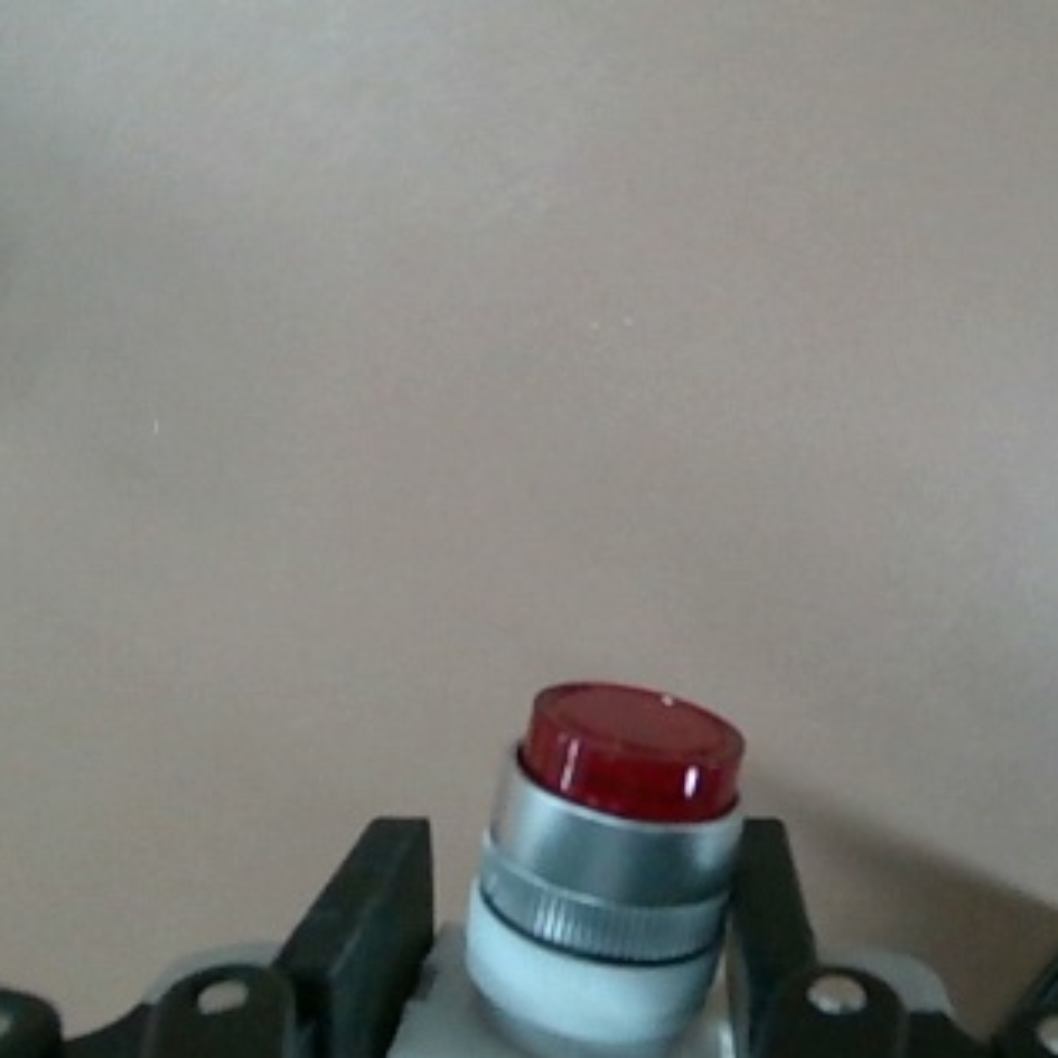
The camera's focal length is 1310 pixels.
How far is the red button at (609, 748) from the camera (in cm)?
13.6
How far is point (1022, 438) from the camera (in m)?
0.406
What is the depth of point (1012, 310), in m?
0.401
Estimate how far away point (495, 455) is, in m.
0.402
